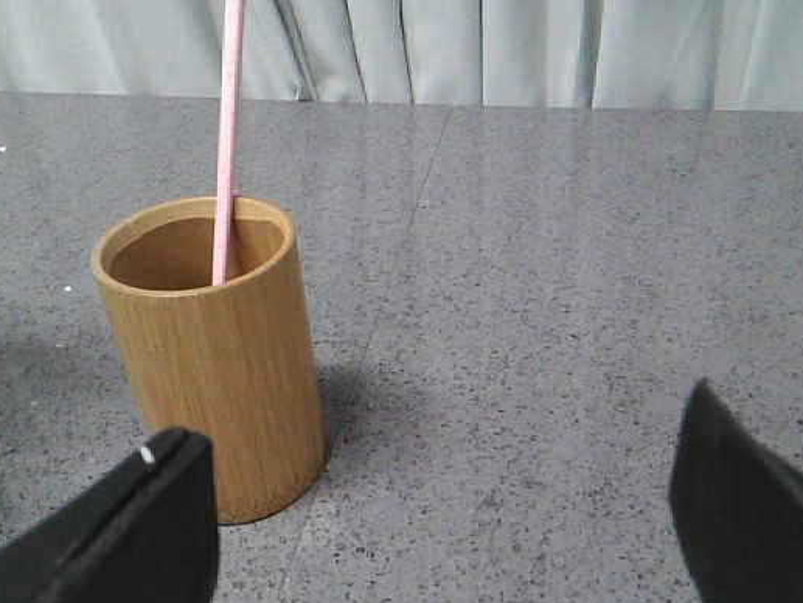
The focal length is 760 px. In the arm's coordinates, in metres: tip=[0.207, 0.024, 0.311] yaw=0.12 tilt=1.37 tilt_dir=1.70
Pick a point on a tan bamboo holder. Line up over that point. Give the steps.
Tan bamboo holder: at (219, 359)
Spot straight below the gripper: below the image
Offset right in the image ~ -0.093 m
Offset up in the image ~ 0.158 m
Image right, in the arm's axes = (cos(yaw), sin(yaw)) = (cos(0.12), sin(0.12)) = (0.993, 0.120)
Image up, in the arm's axes = (-sin(yaw), cos(yaw)) = (-0.120, 0.993)
Move = offset right * image right + offset up * image up = -0.093 * (0.993, 0.120) + 0.158 * (-0.120, 0.993) = (-0.111, 0.146) m
Goal = tip + move = (0.207, 0.024) + (-0.111, 0.146) = (0.096, 0.170) m
Distance to move = sqrt((-0.111)**2 + 0.146**2) = 0.183 m
Already lined up (within 0.02 m)? 0.183 >= 0.02, so no
